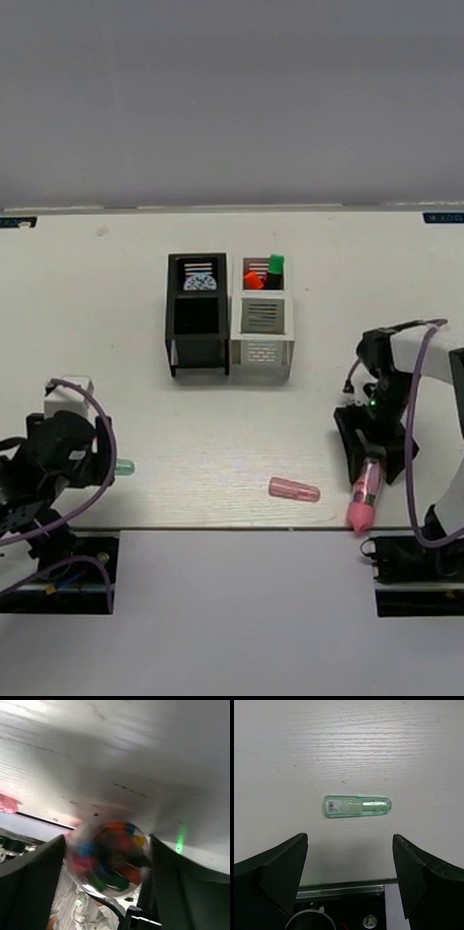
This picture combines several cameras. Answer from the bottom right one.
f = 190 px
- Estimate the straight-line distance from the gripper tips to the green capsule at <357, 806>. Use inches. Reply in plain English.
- 3.4 inches away.
